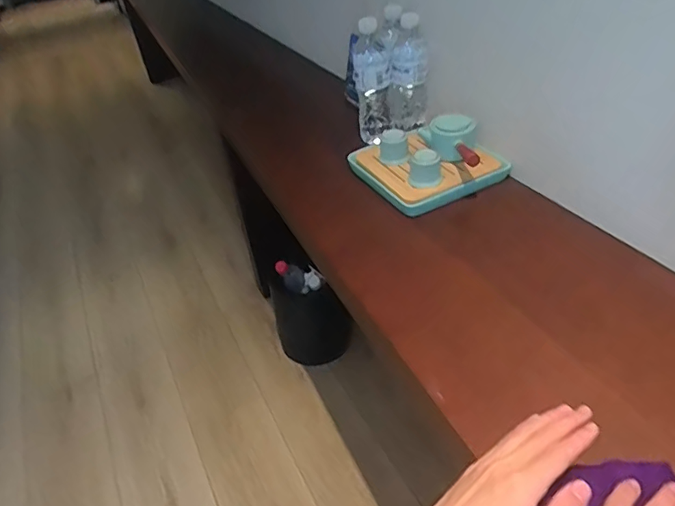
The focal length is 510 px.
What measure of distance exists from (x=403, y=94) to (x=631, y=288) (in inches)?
20.14

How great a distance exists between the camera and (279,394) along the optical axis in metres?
1.412

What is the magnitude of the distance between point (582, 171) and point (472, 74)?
0.825 feet

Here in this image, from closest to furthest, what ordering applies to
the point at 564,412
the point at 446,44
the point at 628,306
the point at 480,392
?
the point at 564,412
the point at 480,392
the point at 628,306
the point at 446,44

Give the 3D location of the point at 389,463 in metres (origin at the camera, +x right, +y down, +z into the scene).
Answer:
(0.141, 0.570, 1.384)

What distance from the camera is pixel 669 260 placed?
0.688 metres

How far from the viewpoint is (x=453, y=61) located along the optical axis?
0.904 meters

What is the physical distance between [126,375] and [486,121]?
131.6cm

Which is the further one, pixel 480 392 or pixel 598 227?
pixel 598 227

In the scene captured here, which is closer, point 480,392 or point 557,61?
point 480,392

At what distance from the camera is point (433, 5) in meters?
0.899

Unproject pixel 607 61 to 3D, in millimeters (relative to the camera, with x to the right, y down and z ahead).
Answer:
(410, -290, 776)

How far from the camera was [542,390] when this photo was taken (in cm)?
54.7

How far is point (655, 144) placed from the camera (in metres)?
0.732

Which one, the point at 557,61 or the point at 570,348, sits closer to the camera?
the point at 570,348

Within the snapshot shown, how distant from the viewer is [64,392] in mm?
1587

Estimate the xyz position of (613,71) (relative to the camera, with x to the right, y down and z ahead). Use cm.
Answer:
(41.7, -27.4, 77.2)

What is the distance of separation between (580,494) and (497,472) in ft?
0.192

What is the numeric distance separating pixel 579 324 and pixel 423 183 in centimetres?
31.7

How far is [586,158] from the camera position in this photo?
786mm

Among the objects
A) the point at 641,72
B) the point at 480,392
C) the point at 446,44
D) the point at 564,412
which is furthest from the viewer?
the point at 446,44

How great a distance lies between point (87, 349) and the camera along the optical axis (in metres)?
1.603

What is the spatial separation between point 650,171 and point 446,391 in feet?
1.519
